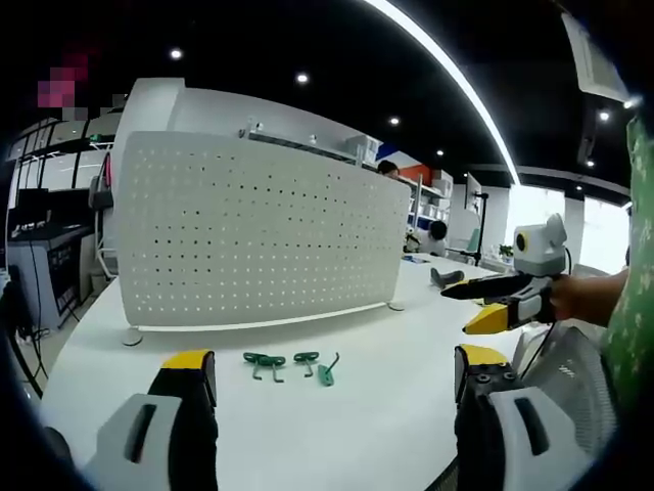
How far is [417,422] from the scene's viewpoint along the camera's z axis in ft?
0.679

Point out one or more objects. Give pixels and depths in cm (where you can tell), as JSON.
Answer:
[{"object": "long ceiling light strip", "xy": [469, 90], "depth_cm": 142.7}, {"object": "bright window", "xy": [603, 233]}]

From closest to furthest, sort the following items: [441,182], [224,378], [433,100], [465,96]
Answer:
[224,378]
[465,96]
[433,100]
[441,182]

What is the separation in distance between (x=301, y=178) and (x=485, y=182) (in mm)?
6102

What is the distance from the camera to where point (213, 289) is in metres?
0.360

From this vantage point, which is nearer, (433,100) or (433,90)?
(433,90)

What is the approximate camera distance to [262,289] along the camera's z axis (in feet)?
1.369

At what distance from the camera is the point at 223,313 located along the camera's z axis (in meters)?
0.378

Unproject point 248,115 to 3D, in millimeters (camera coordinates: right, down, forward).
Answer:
(-1112, -1803, 2317)

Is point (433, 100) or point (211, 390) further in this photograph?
point (433, 100)

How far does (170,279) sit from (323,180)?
1.199ft

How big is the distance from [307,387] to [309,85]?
10.521 feet

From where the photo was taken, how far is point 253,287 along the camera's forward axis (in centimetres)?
40.6

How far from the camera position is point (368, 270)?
573mm

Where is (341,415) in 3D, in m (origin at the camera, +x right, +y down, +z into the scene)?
(0.013, 0.218, 0.225)

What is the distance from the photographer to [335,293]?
0.525 m

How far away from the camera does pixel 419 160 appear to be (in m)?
4.319

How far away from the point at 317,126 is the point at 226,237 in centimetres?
315.7
